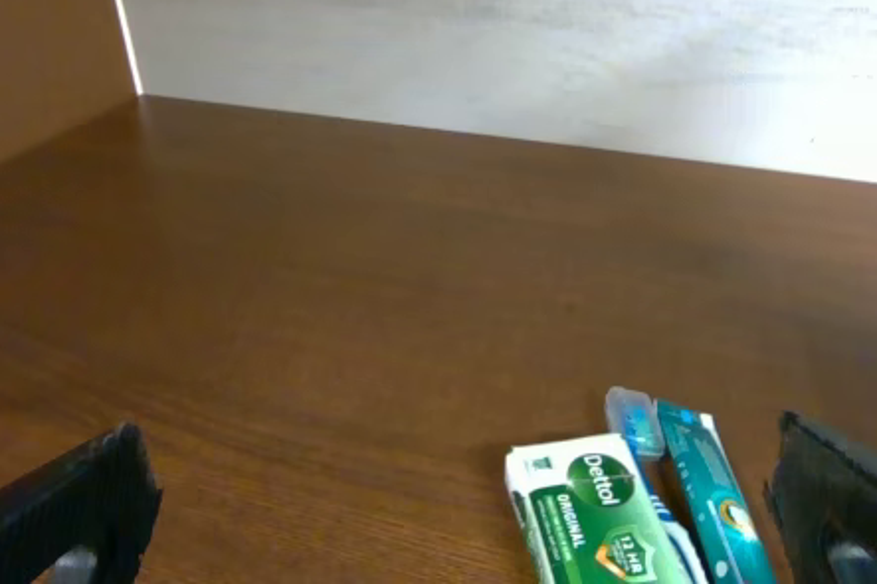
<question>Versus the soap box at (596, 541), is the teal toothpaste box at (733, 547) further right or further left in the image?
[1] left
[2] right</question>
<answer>[2] right</answer>
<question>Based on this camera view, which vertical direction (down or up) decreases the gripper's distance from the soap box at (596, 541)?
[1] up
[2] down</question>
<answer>[2] down</answer>
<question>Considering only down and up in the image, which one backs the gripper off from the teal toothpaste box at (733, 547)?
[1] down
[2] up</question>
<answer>[2] up</answer>
